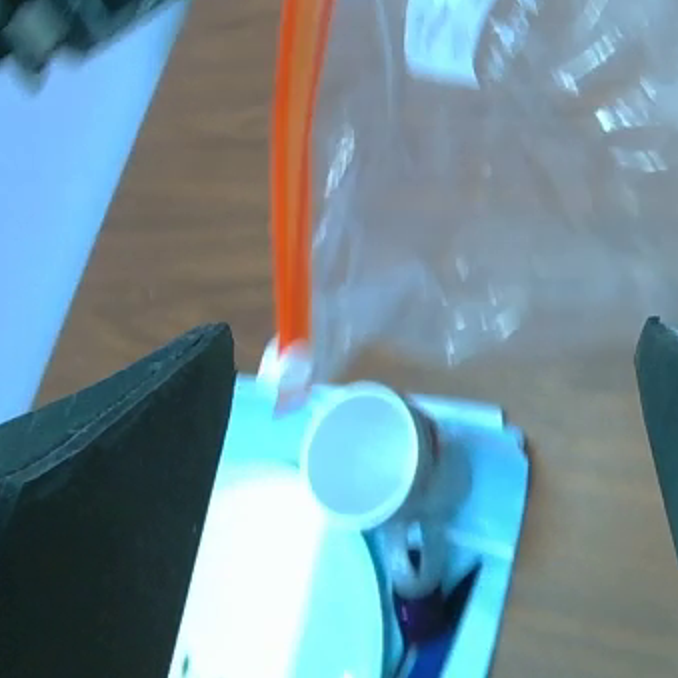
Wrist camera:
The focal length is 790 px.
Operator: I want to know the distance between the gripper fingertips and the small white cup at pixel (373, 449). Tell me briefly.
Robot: The small white cup at pixel (373, 449) lies roughly 26.6 centimetres from the fingertips.
